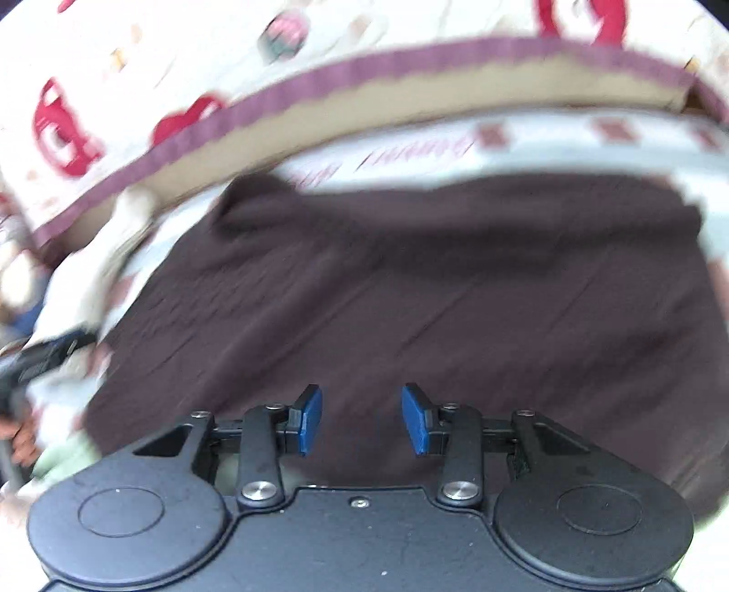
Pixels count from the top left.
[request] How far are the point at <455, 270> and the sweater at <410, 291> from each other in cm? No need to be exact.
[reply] 4
